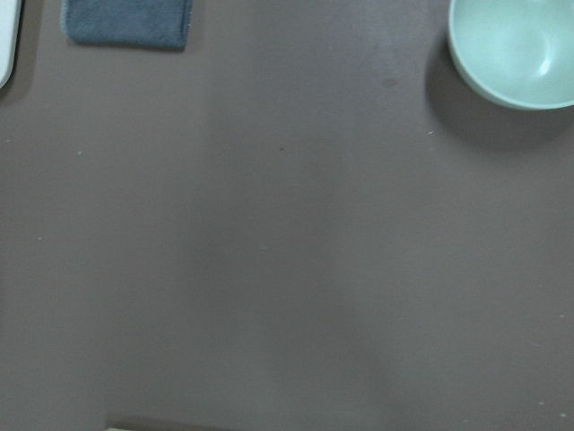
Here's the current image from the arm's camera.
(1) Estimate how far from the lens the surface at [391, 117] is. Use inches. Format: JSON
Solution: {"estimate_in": 14.5}
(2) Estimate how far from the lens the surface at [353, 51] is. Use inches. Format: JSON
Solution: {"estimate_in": 14.7}
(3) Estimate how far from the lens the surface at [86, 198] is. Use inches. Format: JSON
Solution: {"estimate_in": 16.0}
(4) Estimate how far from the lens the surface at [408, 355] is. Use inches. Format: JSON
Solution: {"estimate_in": 14.3}
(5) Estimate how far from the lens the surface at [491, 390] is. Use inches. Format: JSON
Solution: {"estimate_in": 13.9}
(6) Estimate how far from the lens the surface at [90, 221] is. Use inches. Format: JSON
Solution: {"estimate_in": 16.0}
